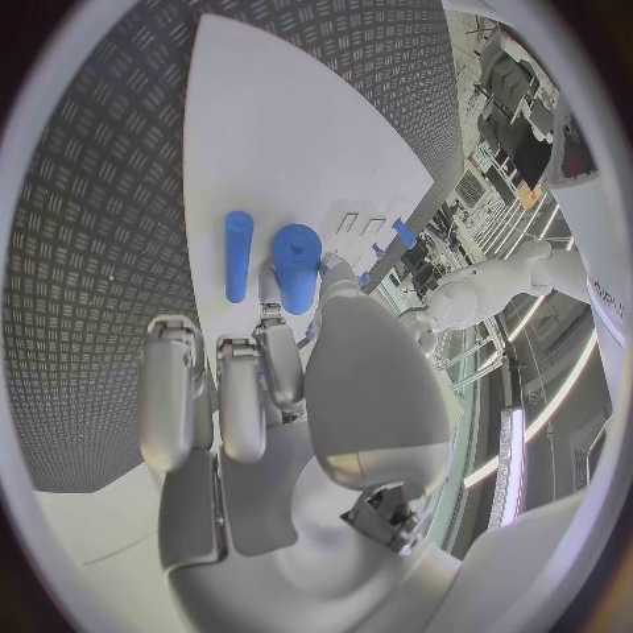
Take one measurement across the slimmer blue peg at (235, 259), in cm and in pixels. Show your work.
Physical span ≈ 4.8 cm
Edges: (231, 302), (240, 212)
Apparent span = √((240 − 231)² + (302 − 212)²) = 90 px
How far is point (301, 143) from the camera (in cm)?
7.7
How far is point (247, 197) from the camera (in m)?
0.081
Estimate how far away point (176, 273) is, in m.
0.084
